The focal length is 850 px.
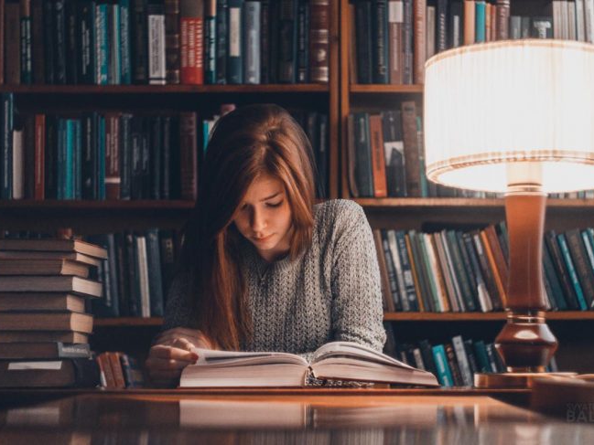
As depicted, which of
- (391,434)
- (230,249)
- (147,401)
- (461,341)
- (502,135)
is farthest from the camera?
(461,341)

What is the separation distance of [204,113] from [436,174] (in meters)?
1.11

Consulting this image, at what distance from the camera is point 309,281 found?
185cm

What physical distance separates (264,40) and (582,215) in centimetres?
108

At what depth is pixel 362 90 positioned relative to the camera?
7.65 ft

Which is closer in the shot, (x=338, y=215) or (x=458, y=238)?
(x=338, y=215)

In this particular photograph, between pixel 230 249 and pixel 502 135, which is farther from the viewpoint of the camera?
pixel 230 249

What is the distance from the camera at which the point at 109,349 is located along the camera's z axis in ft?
8.32

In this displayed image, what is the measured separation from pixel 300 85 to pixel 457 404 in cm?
160

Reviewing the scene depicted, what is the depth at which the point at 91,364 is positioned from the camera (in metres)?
1.70

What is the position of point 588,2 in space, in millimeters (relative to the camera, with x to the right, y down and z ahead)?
(804, -608, 2344)

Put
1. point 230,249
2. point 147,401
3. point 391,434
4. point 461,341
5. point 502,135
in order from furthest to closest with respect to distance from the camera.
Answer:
point 461,341 > point 230,249 > point 502,135 > point 147,401 > point 391,434

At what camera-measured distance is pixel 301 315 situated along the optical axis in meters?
1.83

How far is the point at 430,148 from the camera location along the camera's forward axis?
1.60 metres

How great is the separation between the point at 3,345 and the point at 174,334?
13.8 inches

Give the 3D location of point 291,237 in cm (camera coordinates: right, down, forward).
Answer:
(-1, 3, 183)

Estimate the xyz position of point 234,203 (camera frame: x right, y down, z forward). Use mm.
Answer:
(-122, -38, 1673)

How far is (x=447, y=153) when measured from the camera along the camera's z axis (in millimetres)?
1545

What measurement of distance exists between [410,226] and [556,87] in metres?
1.16

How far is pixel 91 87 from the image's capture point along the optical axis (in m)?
2.35

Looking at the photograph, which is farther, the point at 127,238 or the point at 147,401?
the point at 127,238

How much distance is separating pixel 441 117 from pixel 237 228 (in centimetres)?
55

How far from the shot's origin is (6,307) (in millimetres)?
1667
